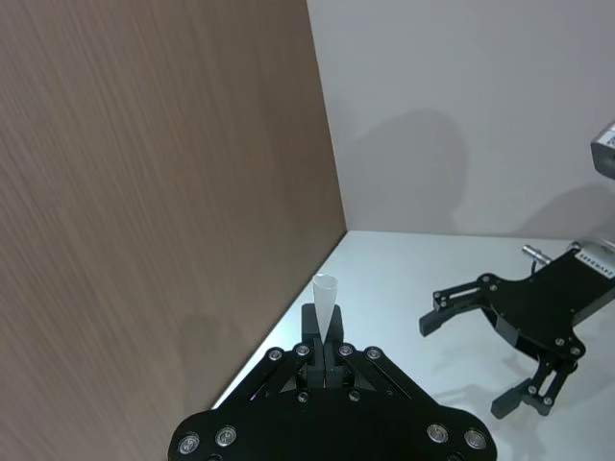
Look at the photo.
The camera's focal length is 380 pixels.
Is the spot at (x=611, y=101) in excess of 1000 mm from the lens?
No
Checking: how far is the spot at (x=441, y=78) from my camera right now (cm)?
63.9 cm
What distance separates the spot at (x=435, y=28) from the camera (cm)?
59.6 cm
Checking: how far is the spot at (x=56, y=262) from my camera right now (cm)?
33.1 cm
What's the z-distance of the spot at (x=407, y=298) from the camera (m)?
0.668 m
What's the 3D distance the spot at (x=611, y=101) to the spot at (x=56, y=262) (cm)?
73.2 cm
